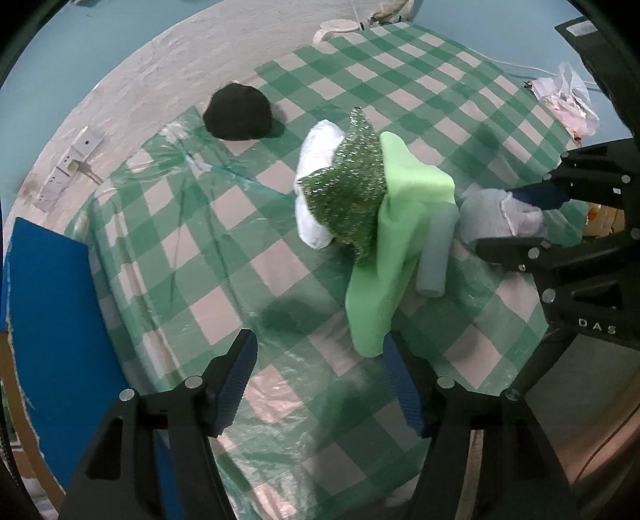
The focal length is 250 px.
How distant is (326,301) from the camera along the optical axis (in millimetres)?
167

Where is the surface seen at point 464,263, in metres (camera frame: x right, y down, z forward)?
(0.107, -0.005, 0.158)

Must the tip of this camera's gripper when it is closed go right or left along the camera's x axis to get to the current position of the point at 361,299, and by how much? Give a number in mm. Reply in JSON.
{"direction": "right", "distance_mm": 27}

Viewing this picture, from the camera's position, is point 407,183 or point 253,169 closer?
point 407,183

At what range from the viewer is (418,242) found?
0.159 m

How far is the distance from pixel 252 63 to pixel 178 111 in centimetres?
23.4

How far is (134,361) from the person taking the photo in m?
0.149

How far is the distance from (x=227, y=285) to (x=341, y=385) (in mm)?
107

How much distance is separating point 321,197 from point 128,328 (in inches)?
7.19

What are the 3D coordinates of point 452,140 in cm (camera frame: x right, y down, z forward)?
(13.7, -13.2, 19.8)

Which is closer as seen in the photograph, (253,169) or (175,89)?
(253,169)

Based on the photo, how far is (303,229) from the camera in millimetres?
159

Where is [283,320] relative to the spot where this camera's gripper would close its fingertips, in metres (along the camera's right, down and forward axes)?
(-0.024, 0.000, 0.034)

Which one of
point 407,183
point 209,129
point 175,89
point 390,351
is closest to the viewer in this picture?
point 390,351

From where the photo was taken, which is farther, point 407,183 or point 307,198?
point 407,183

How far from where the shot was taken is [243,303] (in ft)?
0.554

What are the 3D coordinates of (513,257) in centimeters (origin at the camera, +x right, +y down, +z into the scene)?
(10.5, -0.7, 10.1)

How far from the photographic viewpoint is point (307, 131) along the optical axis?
0.693 feet

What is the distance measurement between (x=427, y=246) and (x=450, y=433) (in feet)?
0.432

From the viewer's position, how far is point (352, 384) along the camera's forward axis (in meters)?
0.146

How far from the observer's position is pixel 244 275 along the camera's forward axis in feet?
0.575

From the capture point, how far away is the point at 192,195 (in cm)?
19.6

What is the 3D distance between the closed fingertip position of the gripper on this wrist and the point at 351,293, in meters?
0.041

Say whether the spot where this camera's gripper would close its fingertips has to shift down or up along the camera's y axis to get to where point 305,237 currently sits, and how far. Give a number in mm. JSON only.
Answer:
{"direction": "up", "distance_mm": 56}

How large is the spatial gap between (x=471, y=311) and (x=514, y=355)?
0.048 m

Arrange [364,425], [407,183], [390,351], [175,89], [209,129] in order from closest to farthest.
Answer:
1. [390,351]
2. [364,425]
3. [407,183]
4. [209,129]
5. [175,89]

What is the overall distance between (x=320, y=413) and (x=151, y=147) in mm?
304
